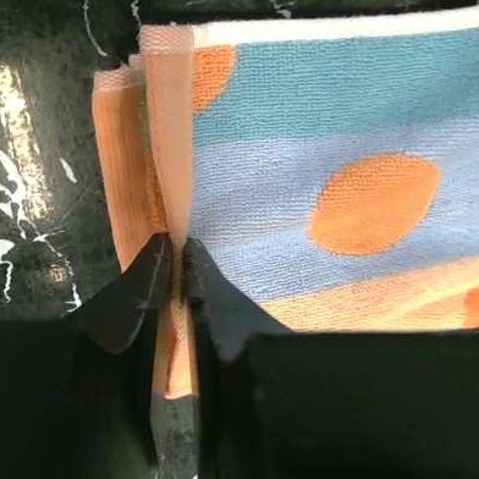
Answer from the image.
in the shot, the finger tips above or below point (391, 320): above
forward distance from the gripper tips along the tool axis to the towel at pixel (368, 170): 1.3 inches
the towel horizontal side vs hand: right
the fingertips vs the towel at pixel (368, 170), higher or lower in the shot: lower
